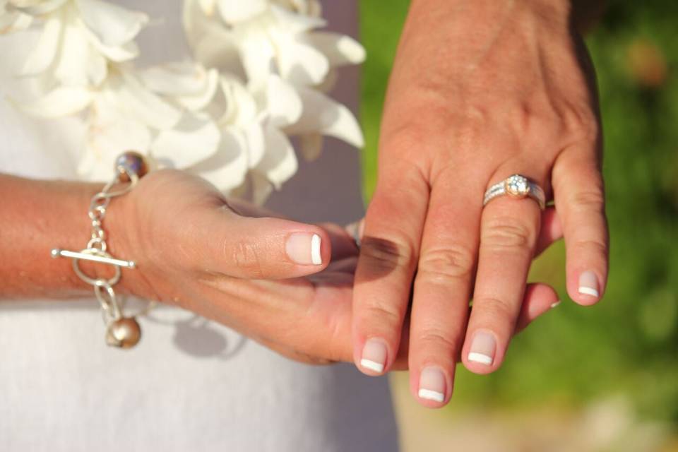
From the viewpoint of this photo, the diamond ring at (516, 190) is 47.9 cm away.
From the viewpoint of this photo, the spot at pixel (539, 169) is 49.2 cm away.
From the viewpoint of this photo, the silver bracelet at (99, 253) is 45.8 cm away.
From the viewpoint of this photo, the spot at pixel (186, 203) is 43.4 cm away.
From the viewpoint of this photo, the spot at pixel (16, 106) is 47.0 cm away.
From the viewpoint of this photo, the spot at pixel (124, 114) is 47.6 cm away.
